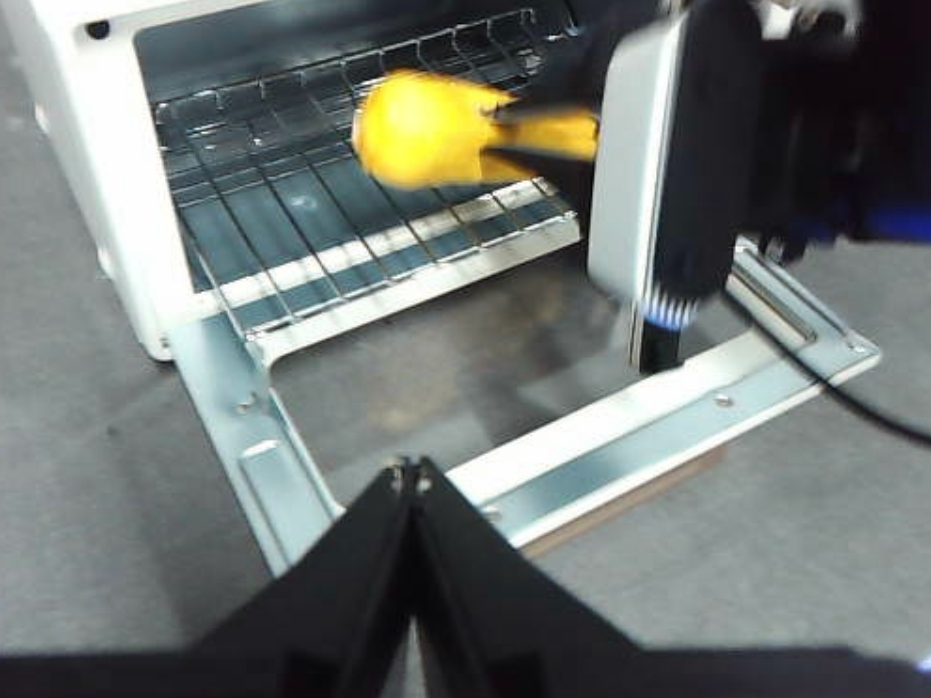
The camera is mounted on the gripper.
Input: Where in the image do you see an oven, and how far from the camera (in centimetres)?
Output: column 96, row 143, 30 cm
